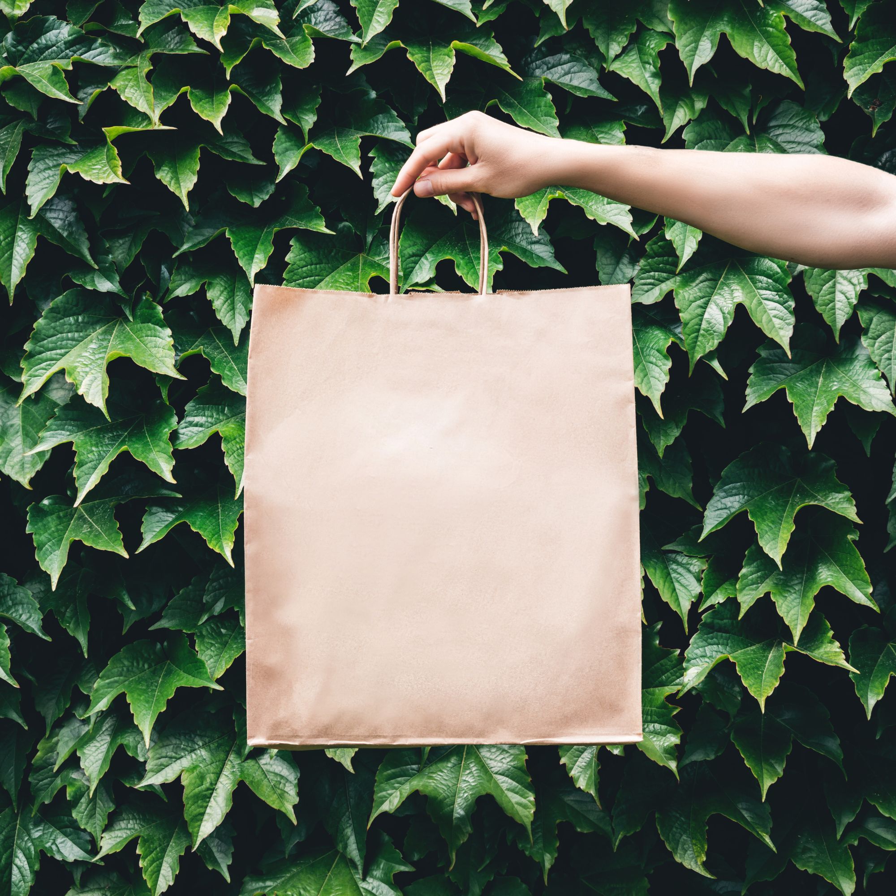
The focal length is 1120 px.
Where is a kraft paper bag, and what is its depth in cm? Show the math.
Position in the image: (441, 516)
Edge pixels: (401, 202), (446, 740)
Size in the image = √((446 − 401)² + (740 − 202)²) = 540 px
Actual size ≈ 35.2 cm
Distance from the camera = focal length × actual size / size in the image = 1120 × 35.2 / 540 = 73.0 cm
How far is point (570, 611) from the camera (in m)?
0.724
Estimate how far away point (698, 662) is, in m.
1.034
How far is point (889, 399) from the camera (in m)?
0.994
